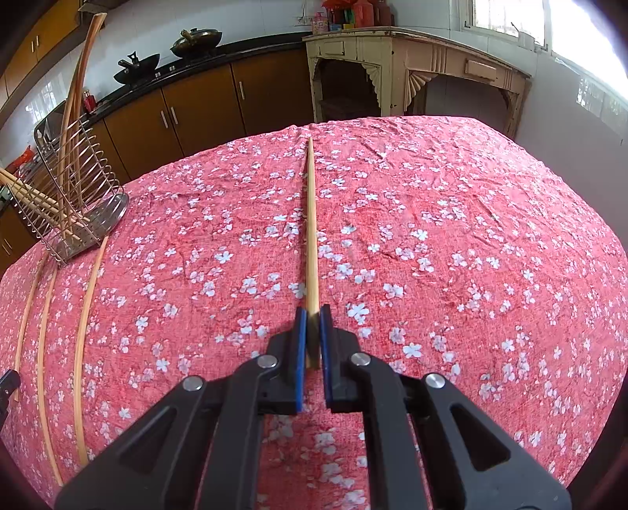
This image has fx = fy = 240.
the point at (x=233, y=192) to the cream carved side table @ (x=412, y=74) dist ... 60cm
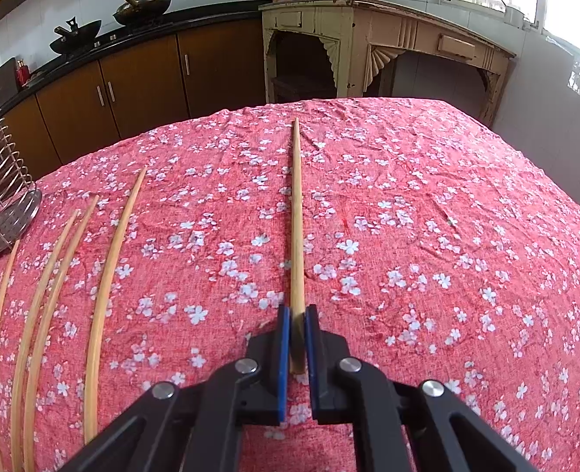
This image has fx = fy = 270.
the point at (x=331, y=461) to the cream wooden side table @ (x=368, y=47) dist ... 69cm
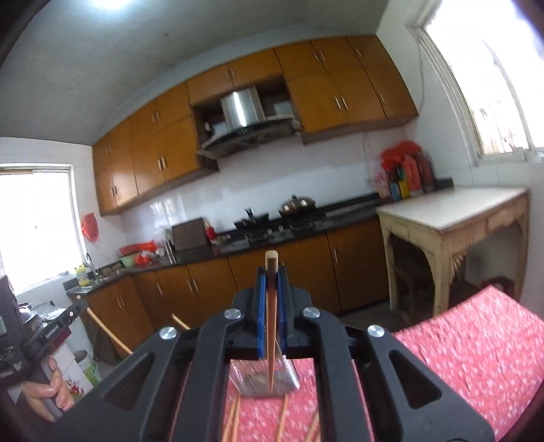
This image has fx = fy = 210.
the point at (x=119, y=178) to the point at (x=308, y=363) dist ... 236cm
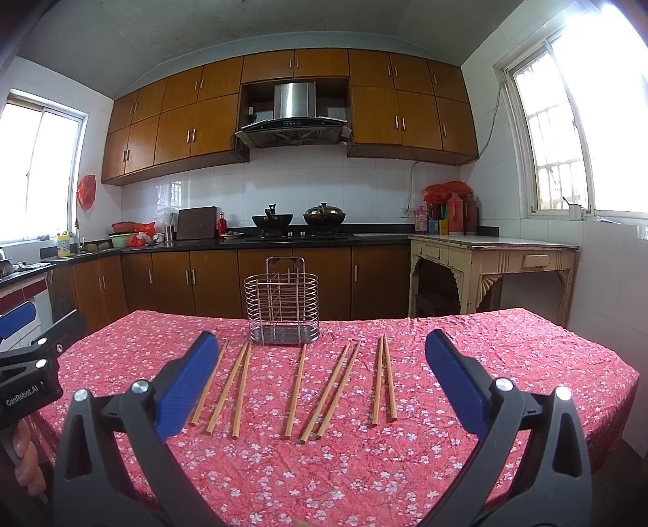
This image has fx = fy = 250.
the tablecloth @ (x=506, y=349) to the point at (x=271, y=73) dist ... 221cm
